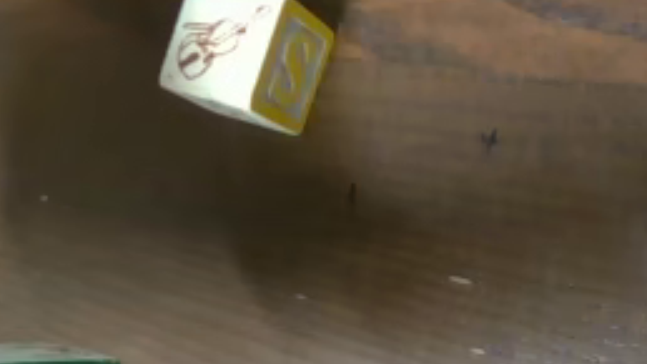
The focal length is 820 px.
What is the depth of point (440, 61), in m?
0.21
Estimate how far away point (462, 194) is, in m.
0.20
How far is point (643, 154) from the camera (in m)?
0.18
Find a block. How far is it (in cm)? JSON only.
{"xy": [249, 51], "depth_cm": 20.2}
